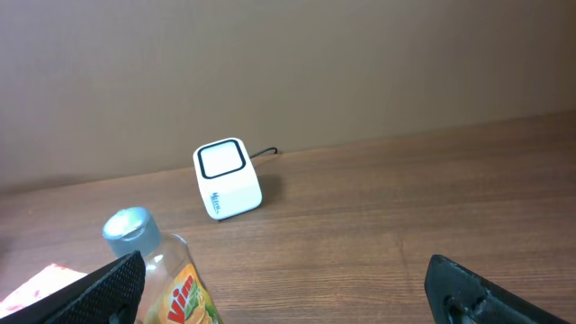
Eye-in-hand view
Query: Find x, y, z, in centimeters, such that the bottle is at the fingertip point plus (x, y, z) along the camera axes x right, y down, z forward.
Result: [-7.7, 6.5, 11.3]
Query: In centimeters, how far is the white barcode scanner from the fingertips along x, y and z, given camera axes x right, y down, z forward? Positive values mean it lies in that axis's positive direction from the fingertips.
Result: [-8.5, 0.3, 35.2]
